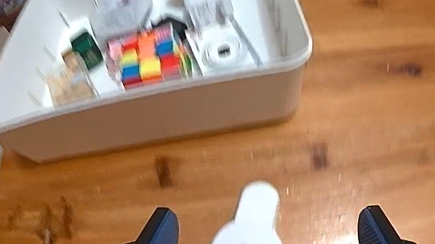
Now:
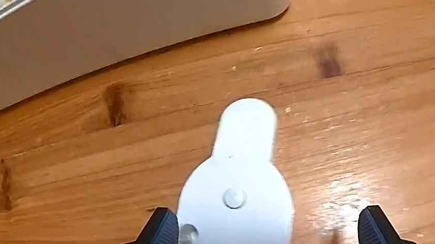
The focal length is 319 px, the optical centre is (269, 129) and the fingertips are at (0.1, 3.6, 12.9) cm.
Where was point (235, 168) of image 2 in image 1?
[249, 229]
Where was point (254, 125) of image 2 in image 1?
[263, 201]
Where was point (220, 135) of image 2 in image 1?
[240, 205]
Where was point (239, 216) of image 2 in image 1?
out of view
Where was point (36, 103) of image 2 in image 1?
[94, 159]
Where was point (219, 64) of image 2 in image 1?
[241, 152]
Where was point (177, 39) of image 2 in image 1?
[211, 130]
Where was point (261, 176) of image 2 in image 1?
[265, 235]
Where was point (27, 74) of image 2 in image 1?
[92, 140]
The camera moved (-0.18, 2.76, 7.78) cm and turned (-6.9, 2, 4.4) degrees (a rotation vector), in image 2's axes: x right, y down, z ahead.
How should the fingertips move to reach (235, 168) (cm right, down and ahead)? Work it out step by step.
Same point in image 1: (249, 229)
Lens distortion: too large to triangulate
Depth by eye ≈ 14.3 cm
Right of the camera = (x - centre x) * depth / focal length = (235 - 269) * 14.3 / 319 = -1.5 cm
Down from the camera = (y - centre y) * depth / focal length = (168 - 129) * 14.3 / 319 = 1.7 cm
Offset = (right, down, depth) - fingertips = (-1.5, 1.7, 14.3) - (0.1, 3.6, 12.9) = (-1.6, -1.9, 1.4) cm
Between the fingers? no
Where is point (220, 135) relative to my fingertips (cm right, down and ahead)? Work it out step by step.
Same point in image 1: (240, 205)
Lens distortion: too large to triangulate
Depth by eye ≈ 15.2 cm
Right of the camera = (x - centre x) * depth / focal length = (220 - 269) * 15.2 / 319 = -2.3 cm
Down from the camera = (y - centre y) * depth / focal length = (135 - 129) * 15.2 / 319 = 0.3 cm
Offset = (right, down, depth) - fingertips = (-2.3, 0.3, 15.2) - (0.1, 3.6, 12.9) = (-2.4, -3.3, 2.3) cm
Between the fingers? no
